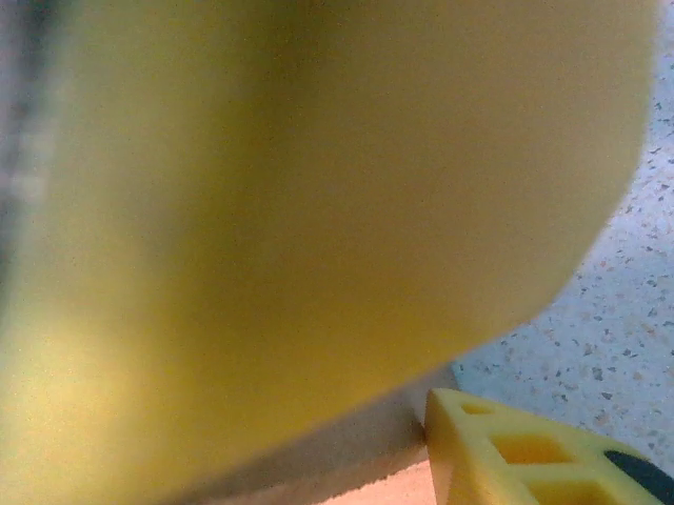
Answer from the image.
Measured from the camera, pixel (501, 364) is 16.4 cm away.
Pixel (565, 336) appears at a camera distance of 15.8 cm.
The camera sees pixel (512, 385) at a depth of 15.9 cm.
A string stretched from pixel (494, 361) to pixel (565, 336) would measure 2.8 cm.
Pixel (483, 469) is at a depth of 5.8 cm.
